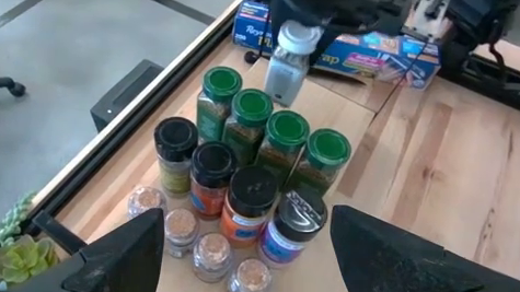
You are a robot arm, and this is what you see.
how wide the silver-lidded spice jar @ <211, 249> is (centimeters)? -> Probably around 3.7 centimeters.
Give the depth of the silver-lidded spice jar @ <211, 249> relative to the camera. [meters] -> Around 0.341 meters.
